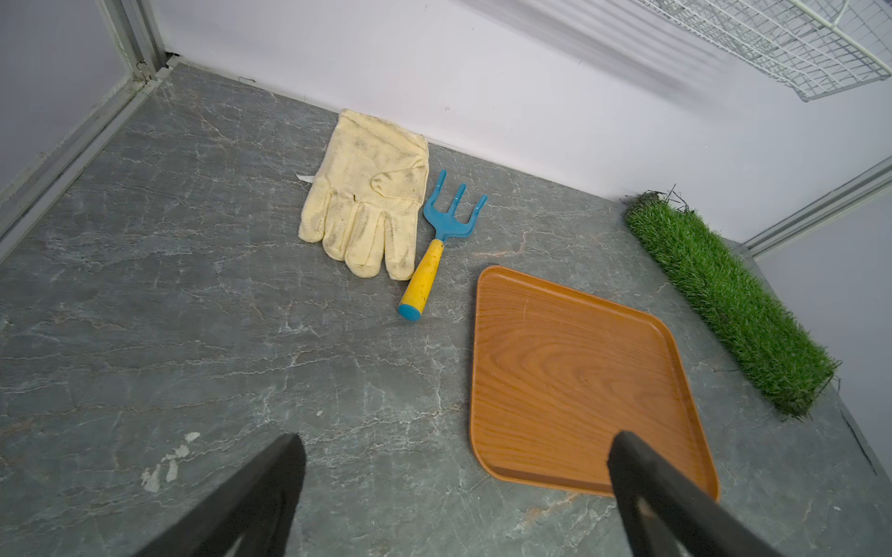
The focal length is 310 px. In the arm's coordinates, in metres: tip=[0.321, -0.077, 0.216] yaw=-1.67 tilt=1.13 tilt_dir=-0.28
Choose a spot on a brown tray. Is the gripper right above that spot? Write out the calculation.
Brown tray: pixel (577, 362)
Going straight down, the gripper lands at: (358, 492)
Offset right in the picture ≈ 0.237 m
Offset up in the picture ≈ 0.127 m
Picture right, in the arm's axes = (cos(yaw), sin(yaw)) = (cos(-1.67), sin(-1.67)) = (-0.099, -0.995)
Picture up, in the arm's axes = (-sin(yaw), cos(yaw)) = (0.995, -0.099)
Move = offset right · picture right + offset up · picture up = 0.237 · (-0.099, -0.995) + 0.127 · (0.995, -0.099) = (0.103, -0.248) m
Target = tip + move = (0.321, -0.077) + (0.103, -0.248) = (0.424, -0.325) m
Distance to move = √(0.103² + (-0.248)²) = 0.269 m
Lined up (within 0.02 m)? 0.269 ≥ 0.02, so no
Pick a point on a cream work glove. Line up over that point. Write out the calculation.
Cream work glove: pixel (370, 182)
Going straight down, the gripper lands at: (358, 492)
Offset right in the picture ≈ -0.040 m (measured parallel to the ground, though from here the point appears right of the landing spot)
Offset up in the picture ≈ 0.310 m
Picture right, in the arm's axes = (cos(yaw), sin(yaw)) = (cos(-1.67), sin(-1.67)) = (-0.099, -0.995)
Picture up, in the arm's axes = (-sin(yaw), cos(yaw)) = (0.995, -0.099)
Move = offset right · picture right + offset up · picture up = -0.040 · (-0.099, -0.995) + 0.310 · (0.995, -0.099) = (0.312, 0.009) m
Target = tip + move = (0.321, -0.077) + (0.312, 0.009) = (0.633, -0.068) m
Distance to move = √(0.312² + 0.009²) = 0.312 m
Lined up before moving (within 0.02 m)? 0.312 ≥ 0.02, so no
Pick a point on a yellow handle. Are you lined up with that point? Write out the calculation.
Yellow handle: pixel (413, 302)
Going straight down, the gripper lands at: (358, 492)
Offset right in the picture ≈ 0.026 m
Offset up in the picture ≈ 0.151 m
Picture right, in the arm's axes = (cos(yaw), sin(yaw)) = (cos(-1.67), sin(-1.67)) = (-0.099, -0.995)
Picture up, in the arm's axes = (-sin(yaw), cos(yaw)) = (0.995, -0.099)
Move = offset right · picture right + offset up · picture up = 0.026 · (-0.099, -0.995) + 0.151 · (0.995, -0.099) = (0.148, -0.041) m
Target = tip + move = (0.321, -0.077) + (0.148, -0.041) = (0.469, -0.118) m
Distance to move = √(0.148² + (-0.041)²) = 0.154 m
Lined up (within 0.02 m)? 0.154 ≥ 0.02, so no
